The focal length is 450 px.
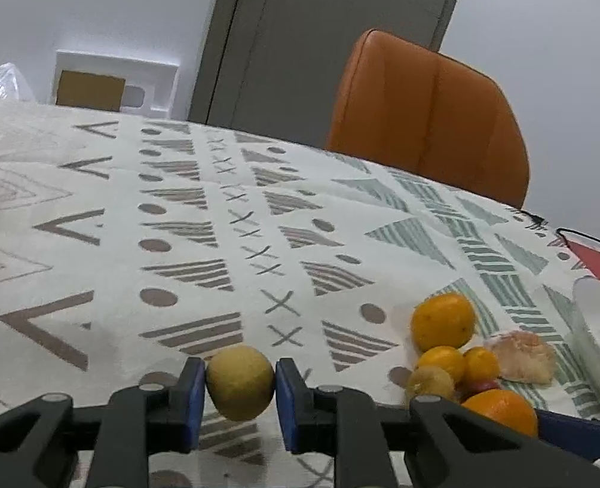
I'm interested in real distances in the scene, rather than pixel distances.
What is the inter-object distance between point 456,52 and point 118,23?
1.245 m

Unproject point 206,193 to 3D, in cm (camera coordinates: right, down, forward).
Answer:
(-6.8, -3.7, 31.8)

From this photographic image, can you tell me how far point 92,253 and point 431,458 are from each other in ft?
0.655

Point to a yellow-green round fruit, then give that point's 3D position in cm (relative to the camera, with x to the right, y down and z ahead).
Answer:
(239, 383), at (-1.8, 4.3, 13.1)

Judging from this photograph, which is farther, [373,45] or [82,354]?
[373,45]

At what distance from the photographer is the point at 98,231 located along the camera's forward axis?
23.7cm

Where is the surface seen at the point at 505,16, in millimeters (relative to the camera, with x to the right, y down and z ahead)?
(727, -773, 1263)

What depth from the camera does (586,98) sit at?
0.965m

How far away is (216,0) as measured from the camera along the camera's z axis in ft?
4.482

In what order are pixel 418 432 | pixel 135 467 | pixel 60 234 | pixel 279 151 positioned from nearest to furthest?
pixel 135 467
pixel 418 432
pixel 60 234
pixel 279 151

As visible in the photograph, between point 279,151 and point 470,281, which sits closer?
point 470,281

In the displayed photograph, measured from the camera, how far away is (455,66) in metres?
0.799

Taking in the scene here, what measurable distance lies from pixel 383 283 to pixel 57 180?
0.755 feet

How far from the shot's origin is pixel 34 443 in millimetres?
65

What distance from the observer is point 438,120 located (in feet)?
2.605

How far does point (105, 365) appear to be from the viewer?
0.548 ft

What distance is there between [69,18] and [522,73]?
1.517m

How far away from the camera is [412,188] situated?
47.7 centimetres
